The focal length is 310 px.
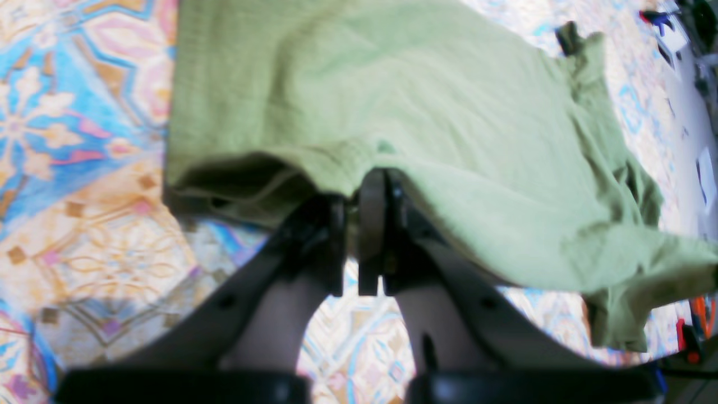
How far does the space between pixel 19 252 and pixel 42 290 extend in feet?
0.071

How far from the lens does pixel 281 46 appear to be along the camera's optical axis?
0.696 feet

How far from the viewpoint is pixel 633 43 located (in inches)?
21.67

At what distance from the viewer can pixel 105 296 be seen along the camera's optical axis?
6.25 inches

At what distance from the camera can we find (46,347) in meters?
0.145

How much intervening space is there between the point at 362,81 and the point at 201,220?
0.152m

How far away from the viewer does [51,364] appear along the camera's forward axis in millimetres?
145

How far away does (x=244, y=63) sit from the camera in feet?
0.679

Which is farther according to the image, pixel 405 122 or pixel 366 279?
pixel 405 122

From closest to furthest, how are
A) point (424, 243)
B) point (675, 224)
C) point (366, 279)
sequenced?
point (424, 243) < point (366, 279) < point (675, 224)

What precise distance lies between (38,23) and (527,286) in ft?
1.334

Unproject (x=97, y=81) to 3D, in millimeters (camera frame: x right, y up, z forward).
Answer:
(-149, 70, 168)

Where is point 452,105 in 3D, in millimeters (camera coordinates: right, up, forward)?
(86, 98, 299)

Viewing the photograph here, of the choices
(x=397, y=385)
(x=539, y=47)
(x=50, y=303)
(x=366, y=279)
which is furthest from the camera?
(x=539, y=47)

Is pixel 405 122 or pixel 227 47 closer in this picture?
pixel 227 47

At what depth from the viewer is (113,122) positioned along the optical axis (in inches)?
6.68

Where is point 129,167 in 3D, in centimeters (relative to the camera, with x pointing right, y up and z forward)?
(-13.3, 2.1, 17.1)

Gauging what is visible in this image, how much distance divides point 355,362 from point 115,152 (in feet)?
0.673

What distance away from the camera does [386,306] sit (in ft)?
0.800

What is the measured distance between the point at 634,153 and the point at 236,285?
0.652 m

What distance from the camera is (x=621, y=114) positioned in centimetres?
48.9

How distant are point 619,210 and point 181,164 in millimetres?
524
